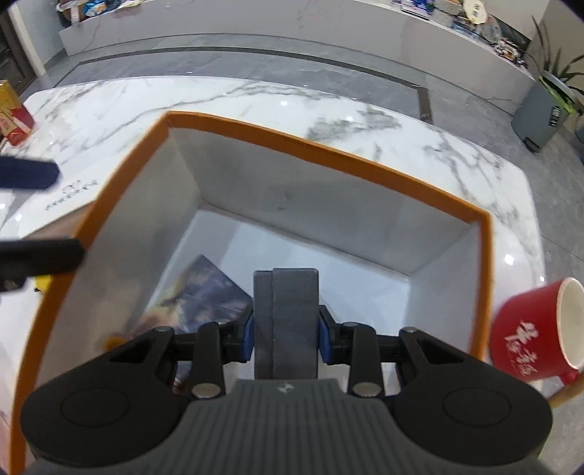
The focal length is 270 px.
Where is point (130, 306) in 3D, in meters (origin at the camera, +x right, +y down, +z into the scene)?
(-0.123, 0.045, 0.180)

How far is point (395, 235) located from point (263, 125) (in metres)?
0.216

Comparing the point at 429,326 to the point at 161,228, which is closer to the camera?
the point at 429,326

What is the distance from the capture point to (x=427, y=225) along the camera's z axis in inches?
6.16

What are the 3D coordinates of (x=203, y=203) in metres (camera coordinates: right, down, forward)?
(-0.082, -0.041, 0.250)

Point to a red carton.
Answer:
(15, 117)

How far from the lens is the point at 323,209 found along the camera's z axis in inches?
7.39

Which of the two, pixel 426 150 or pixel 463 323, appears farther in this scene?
pixel 426 150

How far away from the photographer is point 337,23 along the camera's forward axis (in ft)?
3.285

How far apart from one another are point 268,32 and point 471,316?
1.602m

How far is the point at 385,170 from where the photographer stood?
0.136 m

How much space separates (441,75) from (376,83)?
44.7 centimetres

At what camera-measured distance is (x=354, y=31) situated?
3.331 ft

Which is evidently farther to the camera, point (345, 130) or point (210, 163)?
point (345, 130)

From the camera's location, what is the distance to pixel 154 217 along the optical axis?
185 millimetres

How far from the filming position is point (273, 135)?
5.62 inches

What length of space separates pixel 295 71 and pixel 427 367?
1.243 meters

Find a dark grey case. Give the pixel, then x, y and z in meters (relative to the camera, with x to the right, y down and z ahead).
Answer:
(287,322), at (-0.001, 0.033, 0.118)

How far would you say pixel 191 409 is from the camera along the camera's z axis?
48mm

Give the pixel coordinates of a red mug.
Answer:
(540, 329)

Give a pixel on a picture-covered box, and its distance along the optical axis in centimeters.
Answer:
(204,292), 19.5 centimeters
